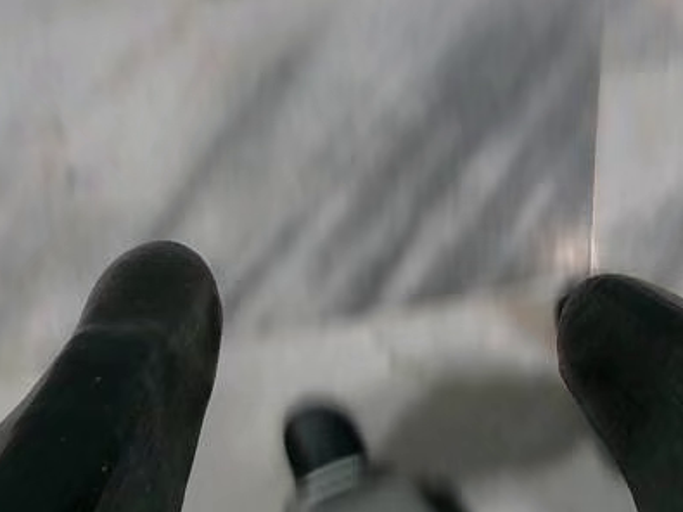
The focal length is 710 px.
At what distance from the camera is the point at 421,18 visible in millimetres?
673

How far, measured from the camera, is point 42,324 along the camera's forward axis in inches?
25.17

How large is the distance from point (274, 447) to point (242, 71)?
0.35 m

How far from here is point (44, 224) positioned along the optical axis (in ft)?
2.11

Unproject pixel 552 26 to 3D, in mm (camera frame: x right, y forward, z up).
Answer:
(206, 681, 223)

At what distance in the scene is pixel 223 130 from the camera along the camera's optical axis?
0.66 meters

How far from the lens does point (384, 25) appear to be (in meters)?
0.67

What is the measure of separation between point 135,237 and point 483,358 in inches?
13.45

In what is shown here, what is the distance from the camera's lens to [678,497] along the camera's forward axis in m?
0.07

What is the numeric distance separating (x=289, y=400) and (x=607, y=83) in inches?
17.03

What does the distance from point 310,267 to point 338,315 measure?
52mm

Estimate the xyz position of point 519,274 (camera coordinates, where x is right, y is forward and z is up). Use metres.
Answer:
(0.170, 0.664, -0.018)

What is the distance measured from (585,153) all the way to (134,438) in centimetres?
67.3

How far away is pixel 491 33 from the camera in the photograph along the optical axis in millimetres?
677

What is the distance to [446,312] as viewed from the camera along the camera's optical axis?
0.66 metres

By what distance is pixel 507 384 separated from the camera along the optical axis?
0.66 meters

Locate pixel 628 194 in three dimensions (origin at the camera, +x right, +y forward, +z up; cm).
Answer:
(28.0, 67.6, 5.9)

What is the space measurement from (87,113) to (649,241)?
547mm
